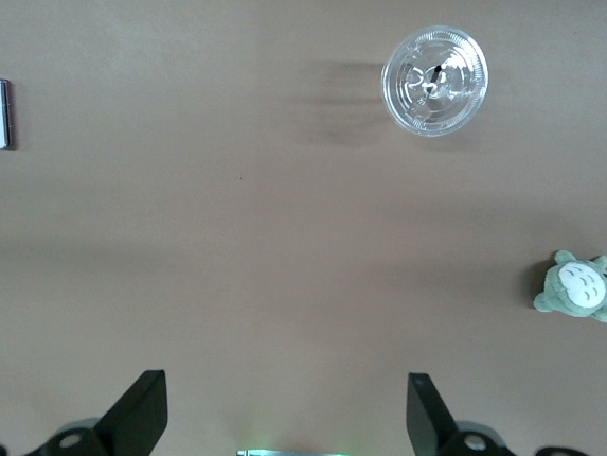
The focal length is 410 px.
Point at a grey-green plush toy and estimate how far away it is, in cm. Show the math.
Location: (581, 290)
Edges: (573, 315), (583, 261)
Apparent size = √((583 - 573)² + (315 - 261)²) = 55 px
Physical size ≈ 7.5 cm
Distance = focal length · physical size / apparent size = 410 · 7.5 / 55 = 55.9 cm
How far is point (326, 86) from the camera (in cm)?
51.8
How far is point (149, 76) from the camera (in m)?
0.513
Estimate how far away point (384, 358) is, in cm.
63.4
